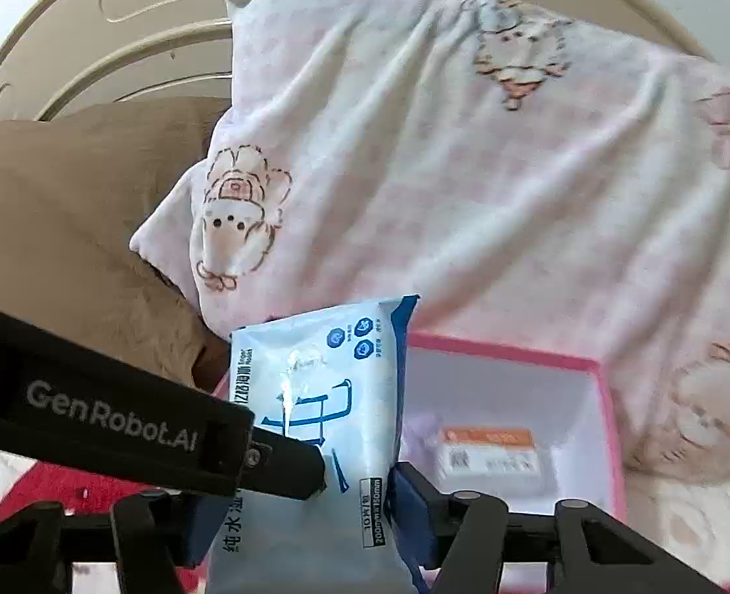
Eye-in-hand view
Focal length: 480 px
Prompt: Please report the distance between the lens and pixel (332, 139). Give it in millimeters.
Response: 406 mm

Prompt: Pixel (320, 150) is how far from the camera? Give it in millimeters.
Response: 410 mm

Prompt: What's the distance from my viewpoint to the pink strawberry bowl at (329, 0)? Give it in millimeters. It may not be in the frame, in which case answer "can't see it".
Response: can't see it

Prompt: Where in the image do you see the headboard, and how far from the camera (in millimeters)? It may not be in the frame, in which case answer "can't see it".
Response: (63, 47), 601 mm

